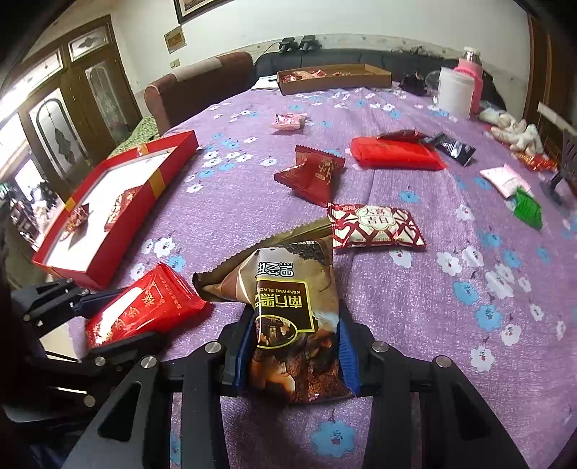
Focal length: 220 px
How far is pixel 190,112 from where the picture was taken?
1.155 metres
Which is more close to camera, pixel 250,196 or pixel 344,394?
Pixel 344,394
I want to know how far pixel 392,147 is from the camera.
0.212 metres
Along the viewing direction, how far away is pixel 328,127?
0.286 metres
Depth of pixel 172,298 from the viewer?
0.129 metres
